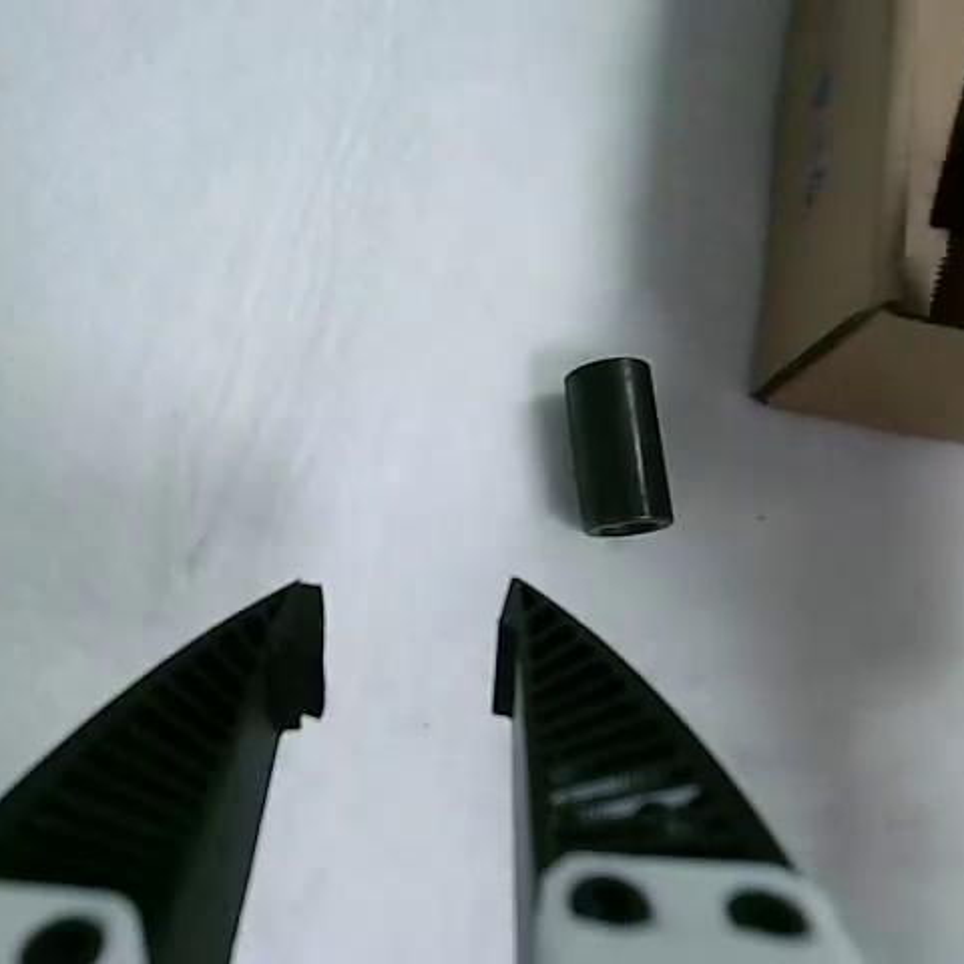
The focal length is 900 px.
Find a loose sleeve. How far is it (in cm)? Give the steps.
Position in the image: (619, 448)
Opposite edges: (568, 455), (662, 440)
Size in the image = √((662 - 568)² + (455 - 440)²) = 95 px
Physical size ≈ 1.9 cm
Distance from the camera = focal length · physical size / size in the image = 900 · 1.9 / 95 = 18.0 cm
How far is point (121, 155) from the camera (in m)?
0.23
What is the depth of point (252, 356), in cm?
20.9
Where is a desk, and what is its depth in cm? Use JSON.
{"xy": [29, 302], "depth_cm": 21.2}
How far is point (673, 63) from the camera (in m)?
0.23
